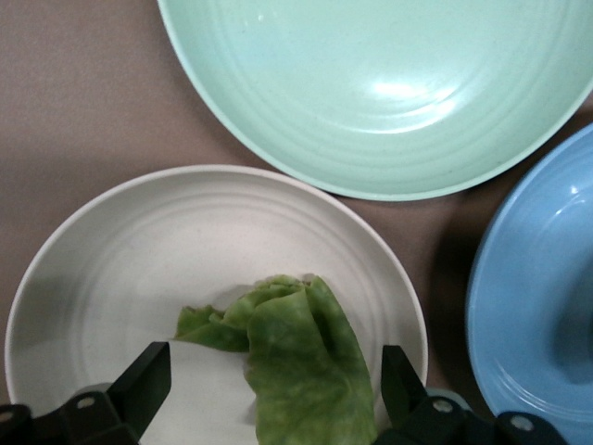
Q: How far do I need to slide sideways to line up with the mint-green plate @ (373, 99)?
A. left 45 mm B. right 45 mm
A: B.
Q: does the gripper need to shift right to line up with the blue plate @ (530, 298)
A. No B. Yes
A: B.
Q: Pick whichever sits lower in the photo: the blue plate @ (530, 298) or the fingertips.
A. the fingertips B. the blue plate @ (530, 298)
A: A.
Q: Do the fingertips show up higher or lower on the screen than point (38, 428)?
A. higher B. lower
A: A.
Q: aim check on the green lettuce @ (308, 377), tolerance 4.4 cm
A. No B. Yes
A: B.
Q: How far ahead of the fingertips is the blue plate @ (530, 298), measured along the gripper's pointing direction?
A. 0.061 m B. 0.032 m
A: B.
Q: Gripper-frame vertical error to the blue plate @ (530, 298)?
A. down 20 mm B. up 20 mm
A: B.
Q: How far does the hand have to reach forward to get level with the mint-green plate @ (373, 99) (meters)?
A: 0.016 m
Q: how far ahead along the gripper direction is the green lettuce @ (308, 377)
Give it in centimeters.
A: 0.9 cm
